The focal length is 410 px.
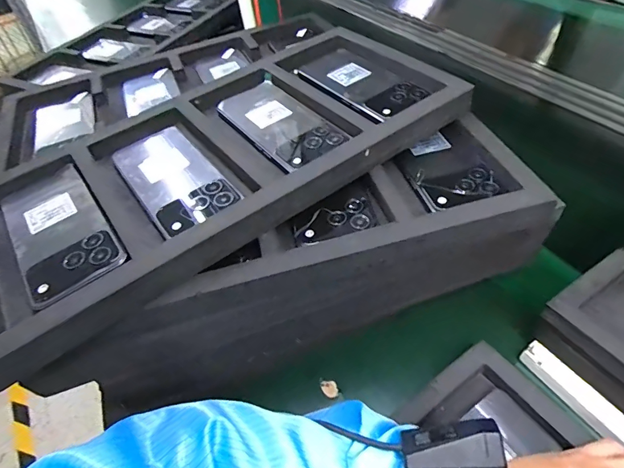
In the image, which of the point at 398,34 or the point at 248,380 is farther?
the point at 398,34

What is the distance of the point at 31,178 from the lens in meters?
0.417

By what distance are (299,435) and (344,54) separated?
43.7cm

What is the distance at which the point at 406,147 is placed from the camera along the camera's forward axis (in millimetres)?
409

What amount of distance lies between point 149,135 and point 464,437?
42.0 cm

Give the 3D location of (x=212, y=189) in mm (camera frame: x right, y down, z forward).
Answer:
(-90, -41, 371)

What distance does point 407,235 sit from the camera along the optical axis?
1.108 feet

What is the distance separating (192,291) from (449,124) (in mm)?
302

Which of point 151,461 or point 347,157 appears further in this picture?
point 347,157

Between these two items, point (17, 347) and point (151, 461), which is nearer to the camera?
point (17, 347)

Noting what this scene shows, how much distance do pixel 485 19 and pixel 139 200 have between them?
71.12 inches

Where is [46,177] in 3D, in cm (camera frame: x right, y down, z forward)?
(-27.6, -5.9, 42.3)

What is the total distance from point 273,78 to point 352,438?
0.389 metres

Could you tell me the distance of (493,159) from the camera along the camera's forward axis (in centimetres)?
39.0

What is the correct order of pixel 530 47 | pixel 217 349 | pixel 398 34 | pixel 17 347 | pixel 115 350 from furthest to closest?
1. pixel 530 47
2. pixel 398 34
3. pixel 217 349
4. pixel 115 350
5. pixel 17 347

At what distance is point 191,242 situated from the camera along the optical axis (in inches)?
12.41

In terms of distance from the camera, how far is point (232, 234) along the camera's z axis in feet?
1.092

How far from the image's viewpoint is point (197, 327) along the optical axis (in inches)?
13.98

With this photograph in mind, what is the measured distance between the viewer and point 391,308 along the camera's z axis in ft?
1.504

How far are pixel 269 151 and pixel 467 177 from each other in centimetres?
18.8

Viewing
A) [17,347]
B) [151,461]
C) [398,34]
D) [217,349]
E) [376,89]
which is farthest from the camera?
[398,34]

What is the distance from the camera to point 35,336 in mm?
276

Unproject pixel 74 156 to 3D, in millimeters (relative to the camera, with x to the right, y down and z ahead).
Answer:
(-259, -85, 442)
